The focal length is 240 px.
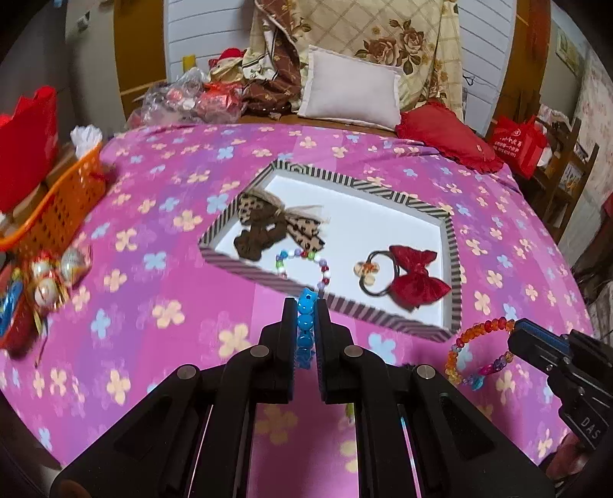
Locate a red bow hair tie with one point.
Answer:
[416,276]

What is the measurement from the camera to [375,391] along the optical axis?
0.059 m

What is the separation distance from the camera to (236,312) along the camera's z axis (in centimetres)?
25.4

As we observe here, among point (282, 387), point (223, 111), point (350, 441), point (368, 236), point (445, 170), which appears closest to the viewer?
point (282, 387)

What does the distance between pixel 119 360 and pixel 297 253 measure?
26.8 centimetres

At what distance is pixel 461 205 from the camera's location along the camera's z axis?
439mm

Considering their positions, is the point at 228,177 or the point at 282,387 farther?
the point at 228,177

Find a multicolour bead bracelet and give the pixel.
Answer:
(307, 262)

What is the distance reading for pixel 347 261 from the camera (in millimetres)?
311

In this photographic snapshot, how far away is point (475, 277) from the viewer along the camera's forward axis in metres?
0.309

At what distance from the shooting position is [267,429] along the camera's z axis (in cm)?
17.4

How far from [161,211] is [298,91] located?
708mm

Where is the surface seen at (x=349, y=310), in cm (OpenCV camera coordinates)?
(5.0, 6.5, 24.8)

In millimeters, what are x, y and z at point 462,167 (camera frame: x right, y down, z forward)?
(498, -258, 582)

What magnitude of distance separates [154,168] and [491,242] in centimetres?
74.2

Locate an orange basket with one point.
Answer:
(65, 199)

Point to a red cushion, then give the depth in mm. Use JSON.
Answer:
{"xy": [448, 138], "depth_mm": 625}

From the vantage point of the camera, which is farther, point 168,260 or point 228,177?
point 228,177

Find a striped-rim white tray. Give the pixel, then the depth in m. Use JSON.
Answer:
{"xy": [428, 208], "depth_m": 0.361}

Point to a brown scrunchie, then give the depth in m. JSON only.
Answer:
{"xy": [268, 226], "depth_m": 0.324}

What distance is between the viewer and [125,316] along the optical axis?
0.229 metres

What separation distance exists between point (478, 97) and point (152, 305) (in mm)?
1574

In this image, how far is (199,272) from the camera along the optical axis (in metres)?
0.285
